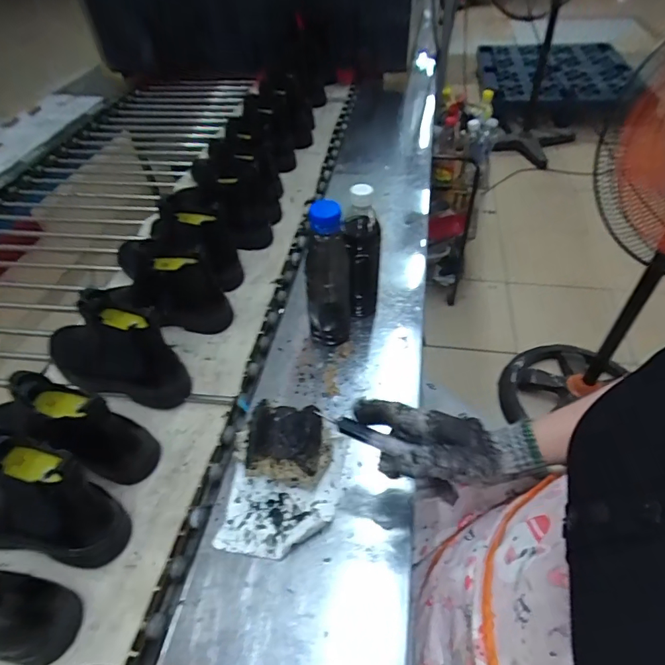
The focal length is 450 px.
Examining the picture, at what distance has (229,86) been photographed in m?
1.433

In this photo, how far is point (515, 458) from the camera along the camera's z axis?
1.383ft

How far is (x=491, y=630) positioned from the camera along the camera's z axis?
33.7 cm

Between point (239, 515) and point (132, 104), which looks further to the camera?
point (132, 104)

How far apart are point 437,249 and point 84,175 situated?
120.1cm

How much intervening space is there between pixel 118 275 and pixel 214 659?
2.213 ft

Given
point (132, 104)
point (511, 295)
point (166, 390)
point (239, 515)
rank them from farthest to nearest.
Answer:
1. point (511, 295)
2. point (132, 104)
3. point (166, 390)
4. point (239, 515)

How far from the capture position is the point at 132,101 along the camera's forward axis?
1.531m

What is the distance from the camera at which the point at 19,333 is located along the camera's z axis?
0.781 meters

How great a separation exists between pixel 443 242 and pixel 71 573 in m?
1.543

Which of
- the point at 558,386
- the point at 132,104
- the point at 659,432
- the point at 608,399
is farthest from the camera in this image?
the point at 132,104

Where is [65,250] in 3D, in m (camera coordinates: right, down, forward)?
(-0.563, -0.174, 0.939)

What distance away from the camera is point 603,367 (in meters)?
1.329

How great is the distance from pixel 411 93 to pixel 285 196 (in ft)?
2.695

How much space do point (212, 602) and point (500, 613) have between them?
0.921 ft

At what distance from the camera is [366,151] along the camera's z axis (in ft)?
4.030

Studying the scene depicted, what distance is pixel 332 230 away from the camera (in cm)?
55.7

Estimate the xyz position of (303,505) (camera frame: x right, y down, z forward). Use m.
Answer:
(-0.033, 0.200, 0.515)

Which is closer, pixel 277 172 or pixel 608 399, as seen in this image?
pixel 608 399

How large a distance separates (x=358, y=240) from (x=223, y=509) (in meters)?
0.383

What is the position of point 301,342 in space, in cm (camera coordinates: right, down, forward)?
(-4.9, 1.6, 68.8)

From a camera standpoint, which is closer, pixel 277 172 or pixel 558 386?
pixel 277 172

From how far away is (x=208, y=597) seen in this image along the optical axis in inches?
17.91
